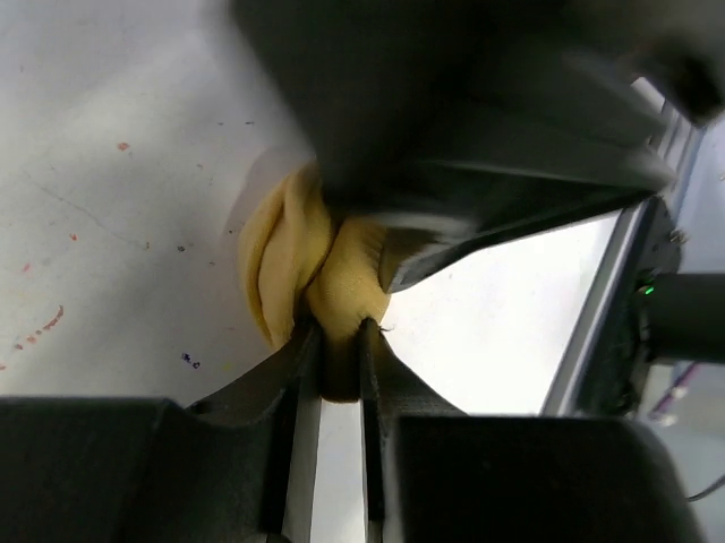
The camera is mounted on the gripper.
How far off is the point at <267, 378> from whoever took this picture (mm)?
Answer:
91 mm or so.
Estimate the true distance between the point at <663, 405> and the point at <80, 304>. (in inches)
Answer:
Around 16.5 in, point to point.
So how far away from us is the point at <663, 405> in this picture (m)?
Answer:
Estimated at 0.362 m.
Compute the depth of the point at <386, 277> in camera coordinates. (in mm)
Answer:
Roughly 130 mm from the viewpoint.
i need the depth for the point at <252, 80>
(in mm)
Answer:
Its depth is about 145 mm.
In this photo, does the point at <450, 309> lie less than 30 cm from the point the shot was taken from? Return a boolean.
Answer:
true
